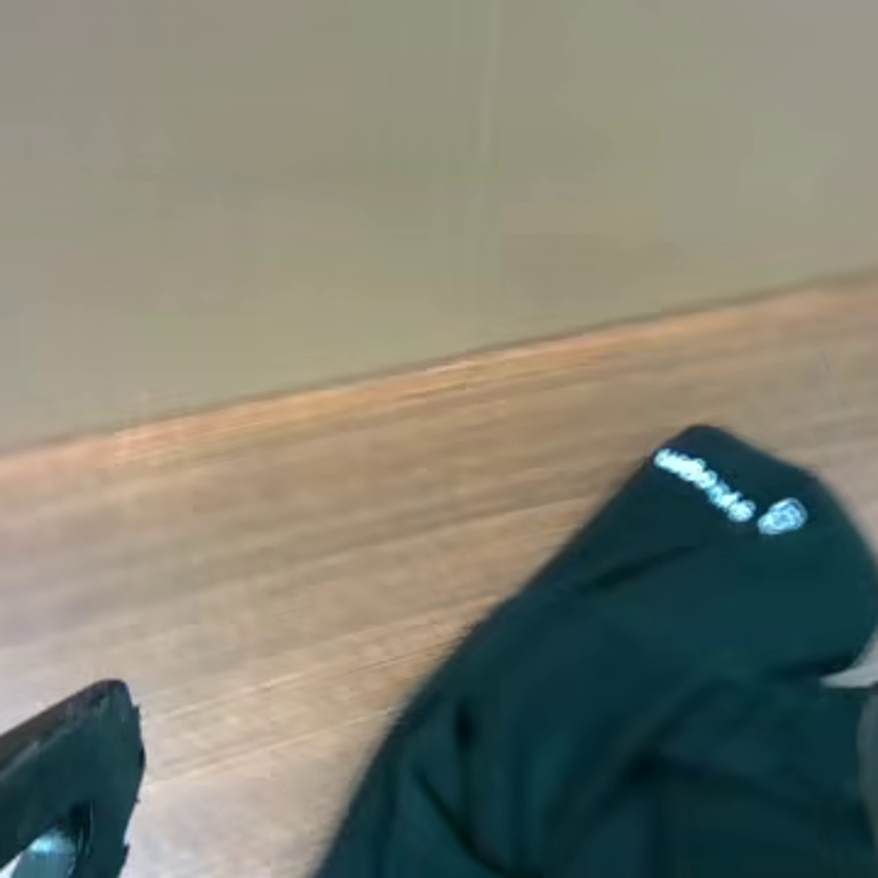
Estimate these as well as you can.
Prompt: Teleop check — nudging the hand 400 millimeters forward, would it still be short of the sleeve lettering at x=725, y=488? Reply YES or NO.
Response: NO

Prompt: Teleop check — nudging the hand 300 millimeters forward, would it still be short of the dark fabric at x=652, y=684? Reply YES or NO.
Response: NO

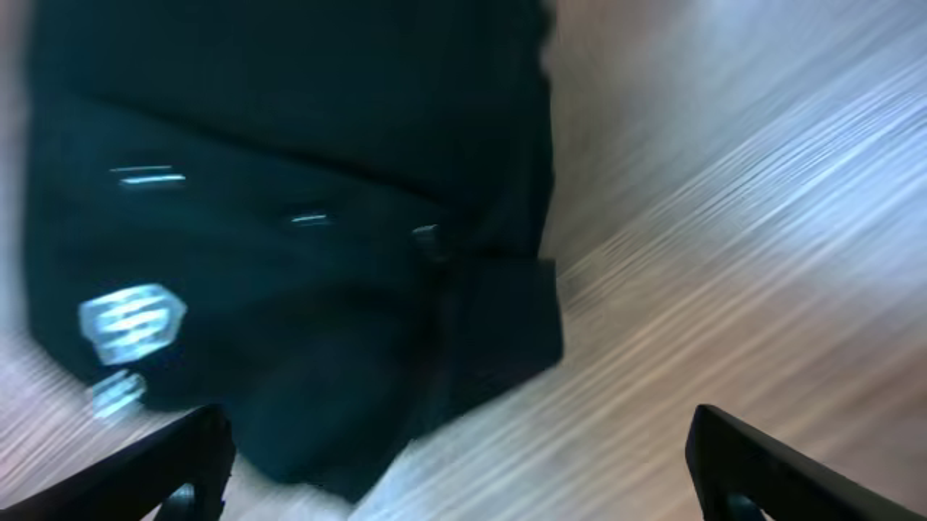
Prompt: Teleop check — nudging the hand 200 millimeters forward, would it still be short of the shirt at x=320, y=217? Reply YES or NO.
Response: NO

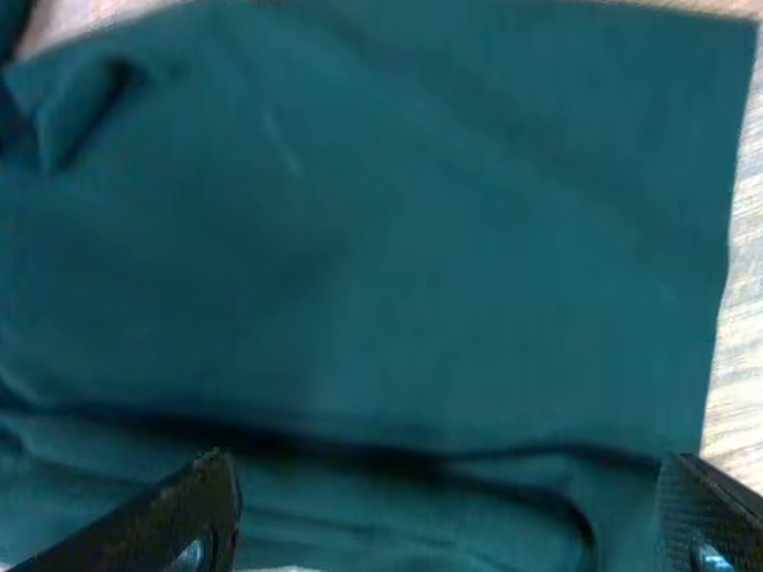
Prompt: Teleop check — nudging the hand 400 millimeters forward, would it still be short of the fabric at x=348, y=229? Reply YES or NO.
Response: NO

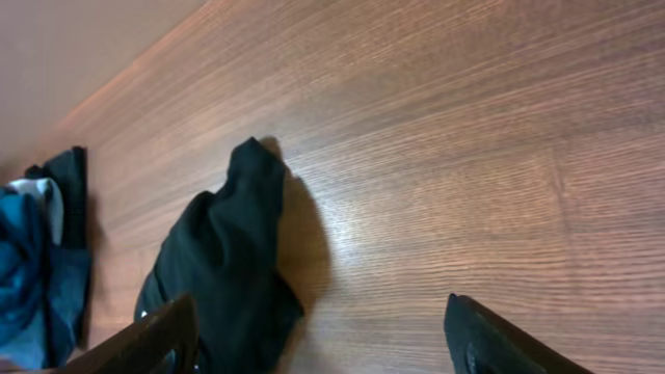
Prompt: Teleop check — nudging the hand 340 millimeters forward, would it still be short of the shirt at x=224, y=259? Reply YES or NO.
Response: NO

